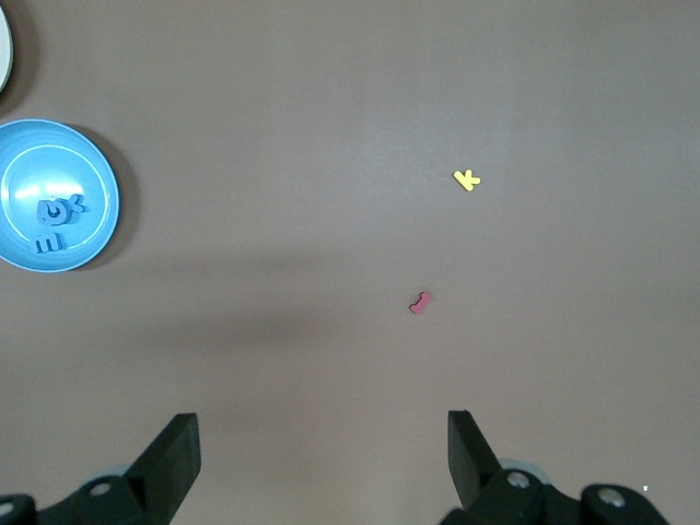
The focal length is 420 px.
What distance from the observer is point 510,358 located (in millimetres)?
619

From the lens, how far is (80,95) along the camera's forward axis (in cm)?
55.1

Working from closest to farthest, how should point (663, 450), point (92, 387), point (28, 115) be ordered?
point (28, 115), point (92, 387), point (663, 450)

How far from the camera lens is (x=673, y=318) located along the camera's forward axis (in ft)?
2.03

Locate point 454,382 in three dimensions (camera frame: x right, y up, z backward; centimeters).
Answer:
(15.0, -17.4, -62.2)

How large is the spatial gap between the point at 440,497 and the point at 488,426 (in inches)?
5.35

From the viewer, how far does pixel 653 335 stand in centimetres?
62.1

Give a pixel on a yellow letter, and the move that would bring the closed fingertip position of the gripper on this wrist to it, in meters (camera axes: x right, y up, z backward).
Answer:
(467, 179), offset (0.168, 0.175, -0.413)

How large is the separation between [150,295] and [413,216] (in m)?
0.39

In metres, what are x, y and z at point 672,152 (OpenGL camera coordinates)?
(0.446, 0.156, -0.584)

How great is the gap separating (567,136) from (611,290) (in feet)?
0.76

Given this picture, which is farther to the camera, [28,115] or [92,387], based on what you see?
[92,387]

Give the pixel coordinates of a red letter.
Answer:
(422,302)

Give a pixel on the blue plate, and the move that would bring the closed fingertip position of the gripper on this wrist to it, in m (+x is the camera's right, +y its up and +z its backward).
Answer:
(93, 164), offset (-0.332, 0.192, -0.391)

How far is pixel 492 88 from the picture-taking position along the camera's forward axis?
0.56 m

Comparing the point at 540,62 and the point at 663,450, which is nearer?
the point at 540,62

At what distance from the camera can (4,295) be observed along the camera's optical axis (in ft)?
1.92

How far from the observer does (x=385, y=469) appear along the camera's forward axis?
25.16 inches

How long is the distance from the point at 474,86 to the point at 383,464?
0.56 meters

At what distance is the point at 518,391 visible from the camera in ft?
2.06
